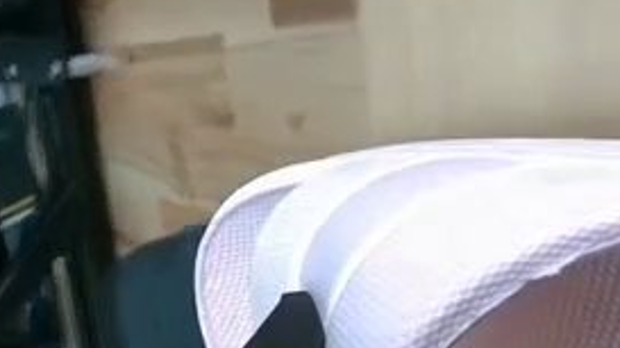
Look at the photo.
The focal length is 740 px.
Which one is deeper in the image, the surface at <555, 14> or the surface at <94, 26>?
Answer:
surface at <94, 26>
How far does the camera sit from the surface at <171, 274>, in cm? No need to be exact.
Answer:
31
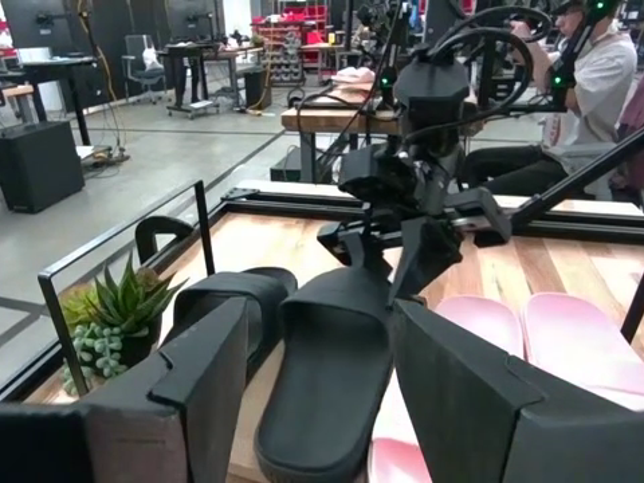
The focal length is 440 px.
Which one is deeper in the image, the surface at <18, 227> or the surface at <211, 396>?
Answer:
surface at <18, 227>
How far does the camera sit from the surface at <204, 311>, in cm? No need to be exact.
Answer:
39
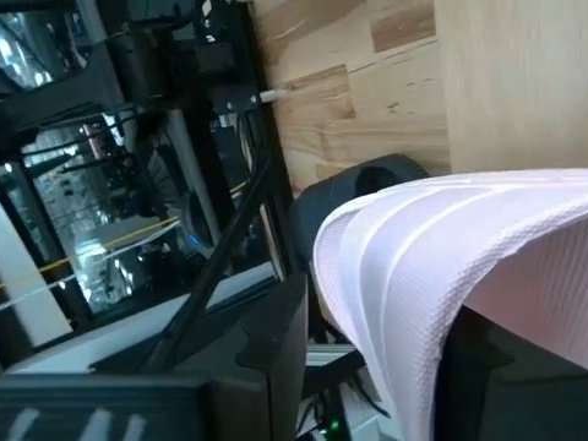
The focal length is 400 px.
Which one is deeper in the image, the surface at <451, 21> or the surface at <414, 168>?
Answer:
surface at <414, 168>
How far does the camera sit from the surface at <477, 399>, in cm? No need to be exact.
Answer:
6
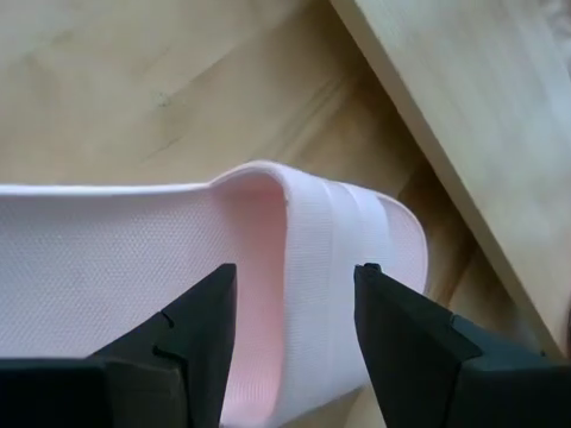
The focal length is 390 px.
Which one is deeper in the image, the surface at <60, 167> or the surface at <263, 321>?
Answer:
surface at <263, 321>
How far does the camera sit from the surface at <456, 307>, in cm? No need to be exact.
Answer:
29
